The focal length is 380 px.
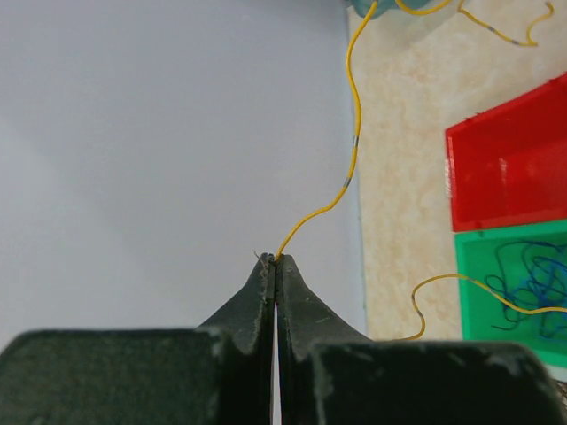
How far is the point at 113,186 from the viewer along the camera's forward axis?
588 millimetres

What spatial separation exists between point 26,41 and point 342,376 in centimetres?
71.6

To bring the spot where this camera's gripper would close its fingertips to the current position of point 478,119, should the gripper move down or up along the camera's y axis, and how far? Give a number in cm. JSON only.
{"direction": "up", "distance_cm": 11.5}

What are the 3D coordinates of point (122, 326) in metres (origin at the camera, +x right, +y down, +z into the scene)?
(-0.241, 0.170, 0.566)

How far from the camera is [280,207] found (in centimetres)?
69.2

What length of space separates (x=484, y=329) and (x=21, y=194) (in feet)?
2.034

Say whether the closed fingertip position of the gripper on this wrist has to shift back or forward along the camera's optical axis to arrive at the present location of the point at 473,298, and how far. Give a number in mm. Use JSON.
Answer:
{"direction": "forward", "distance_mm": 257}

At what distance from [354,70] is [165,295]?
0.543 metres

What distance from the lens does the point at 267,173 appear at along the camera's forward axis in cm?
69.1

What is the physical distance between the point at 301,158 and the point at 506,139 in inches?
14.42

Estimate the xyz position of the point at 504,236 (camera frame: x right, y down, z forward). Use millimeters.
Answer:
(212, 23, 368)

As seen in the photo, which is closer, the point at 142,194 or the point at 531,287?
the point at 531,287

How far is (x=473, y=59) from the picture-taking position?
1.635 feet

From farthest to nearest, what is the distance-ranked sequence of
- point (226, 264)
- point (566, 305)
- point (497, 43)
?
point (226, 264), point (497, 43), point (566, 305)

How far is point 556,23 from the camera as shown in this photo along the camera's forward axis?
0.404m

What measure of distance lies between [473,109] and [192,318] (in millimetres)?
505

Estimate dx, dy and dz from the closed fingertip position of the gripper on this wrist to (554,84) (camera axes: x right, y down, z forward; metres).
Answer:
(0.235, -0.130, 0.181)

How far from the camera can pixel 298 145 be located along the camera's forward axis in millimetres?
724

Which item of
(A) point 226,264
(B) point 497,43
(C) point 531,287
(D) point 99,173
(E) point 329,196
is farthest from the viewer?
(E) point 329,196

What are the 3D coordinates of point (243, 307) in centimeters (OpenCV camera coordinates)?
(-0.9, 2.2, 9.0)

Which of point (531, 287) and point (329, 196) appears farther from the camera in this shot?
point (329, 196)

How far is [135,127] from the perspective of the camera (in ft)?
2.009

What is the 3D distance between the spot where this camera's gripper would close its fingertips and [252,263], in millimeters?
515

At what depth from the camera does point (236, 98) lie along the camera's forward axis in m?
0.687

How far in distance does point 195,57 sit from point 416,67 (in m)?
0.372

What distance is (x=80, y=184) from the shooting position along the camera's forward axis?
0.570 m

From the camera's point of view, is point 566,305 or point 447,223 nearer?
point 566,305
